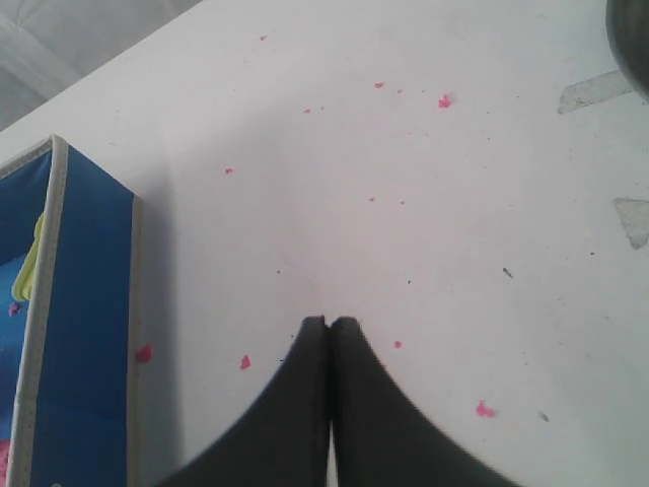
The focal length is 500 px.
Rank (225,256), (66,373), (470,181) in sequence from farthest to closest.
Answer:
(225,256) > (470,181) > (66,373)

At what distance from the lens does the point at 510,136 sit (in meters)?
0.339

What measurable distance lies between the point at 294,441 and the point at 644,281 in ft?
0.837

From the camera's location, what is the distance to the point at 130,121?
1.756ft

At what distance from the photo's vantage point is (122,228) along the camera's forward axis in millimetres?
412

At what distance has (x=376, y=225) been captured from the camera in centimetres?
34.2

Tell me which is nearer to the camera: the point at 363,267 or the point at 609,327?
the point at 609,327

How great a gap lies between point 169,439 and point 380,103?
0.286 m

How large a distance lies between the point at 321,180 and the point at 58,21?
472mm

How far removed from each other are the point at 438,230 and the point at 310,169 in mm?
121

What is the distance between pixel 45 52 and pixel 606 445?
2.403ft

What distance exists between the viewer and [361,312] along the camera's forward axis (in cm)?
31.2

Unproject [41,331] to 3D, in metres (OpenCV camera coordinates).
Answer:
(-0.161, 0.063, 0.288)

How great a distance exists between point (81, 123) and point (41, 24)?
0.167 metres

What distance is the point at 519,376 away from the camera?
259 millimetres

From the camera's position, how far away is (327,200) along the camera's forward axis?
371mm

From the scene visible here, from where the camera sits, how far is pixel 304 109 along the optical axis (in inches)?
17.13

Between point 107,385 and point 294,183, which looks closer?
point 107,385

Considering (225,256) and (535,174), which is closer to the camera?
(535,174)

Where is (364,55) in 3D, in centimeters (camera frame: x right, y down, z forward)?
(3.7, -14.6, 44.3)

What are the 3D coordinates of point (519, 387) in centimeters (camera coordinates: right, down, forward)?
(10.0, 8.5, 25.6)

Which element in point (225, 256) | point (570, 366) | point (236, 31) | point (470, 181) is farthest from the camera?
point (236, 31)

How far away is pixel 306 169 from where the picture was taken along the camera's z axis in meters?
0.397
